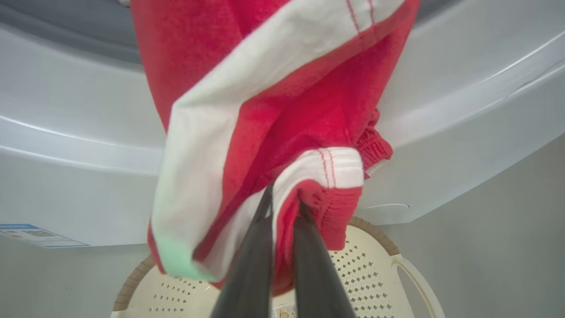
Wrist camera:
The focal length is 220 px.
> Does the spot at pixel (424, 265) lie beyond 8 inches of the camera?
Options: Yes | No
Yes
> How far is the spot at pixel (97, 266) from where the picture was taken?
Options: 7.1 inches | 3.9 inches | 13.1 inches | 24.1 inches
13.1 inches
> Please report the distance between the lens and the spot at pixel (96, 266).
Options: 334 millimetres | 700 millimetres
334 millimetres
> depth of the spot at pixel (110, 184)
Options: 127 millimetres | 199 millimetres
199 millimetres
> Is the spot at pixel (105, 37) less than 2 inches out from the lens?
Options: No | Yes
No
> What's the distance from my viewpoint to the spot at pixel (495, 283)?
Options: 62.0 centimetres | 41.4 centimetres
41.4 centimetres
